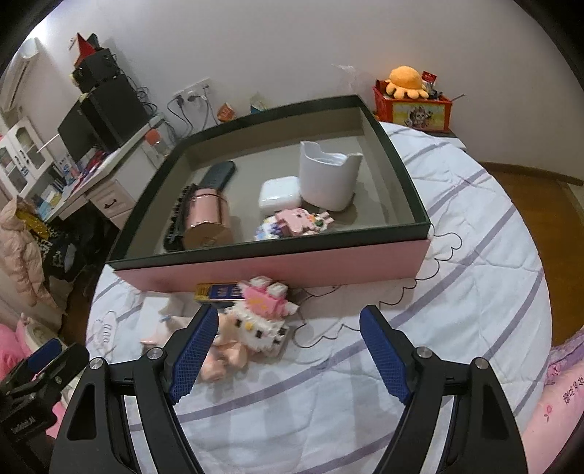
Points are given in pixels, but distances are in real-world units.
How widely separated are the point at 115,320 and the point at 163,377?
21.9 cm

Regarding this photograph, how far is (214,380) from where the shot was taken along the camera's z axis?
14.5 cm

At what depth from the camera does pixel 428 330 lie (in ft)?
0.409

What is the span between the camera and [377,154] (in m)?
0.208

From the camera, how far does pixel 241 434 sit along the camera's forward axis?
11.6 centimetres

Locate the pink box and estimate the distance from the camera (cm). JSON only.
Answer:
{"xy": [277, 272], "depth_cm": 15.4}

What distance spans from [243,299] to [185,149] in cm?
28.6

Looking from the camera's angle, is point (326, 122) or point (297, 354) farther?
point (326, 122)

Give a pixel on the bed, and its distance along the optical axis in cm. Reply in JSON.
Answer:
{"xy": [475, 263], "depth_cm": 13.6}

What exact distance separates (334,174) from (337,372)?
0.476 ft

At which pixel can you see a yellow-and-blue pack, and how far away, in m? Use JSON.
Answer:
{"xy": [219, 292], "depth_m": 0.171}

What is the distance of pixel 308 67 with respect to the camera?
782 mm

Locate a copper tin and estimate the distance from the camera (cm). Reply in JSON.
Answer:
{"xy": [208, 219], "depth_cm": 18.2}

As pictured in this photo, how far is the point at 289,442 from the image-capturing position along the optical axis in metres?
0.107

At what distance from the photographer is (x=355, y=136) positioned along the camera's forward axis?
0.271 m

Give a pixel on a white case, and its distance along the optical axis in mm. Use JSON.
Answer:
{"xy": [279, 193], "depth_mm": 207}

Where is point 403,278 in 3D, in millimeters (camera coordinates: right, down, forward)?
(87, 21, 152)

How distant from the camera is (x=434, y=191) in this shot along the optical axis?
186 mm

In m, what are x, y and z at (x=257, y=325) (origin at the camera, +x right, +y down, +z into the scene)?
(-0.019, 0.048, 0.136)

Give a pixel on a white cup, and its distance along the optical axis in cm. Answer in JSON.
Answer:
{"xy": [329, 175], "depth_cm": 17.1}

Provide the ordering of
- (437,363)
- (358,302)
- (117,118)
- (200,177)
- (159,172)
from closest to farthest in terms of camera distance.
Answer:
(437,363), (358,302), (159,172), (200,177), (117,118)

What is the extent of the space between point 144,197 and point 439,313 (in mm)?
327

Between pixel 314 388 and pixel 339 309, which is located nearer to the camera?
pixel 314 388
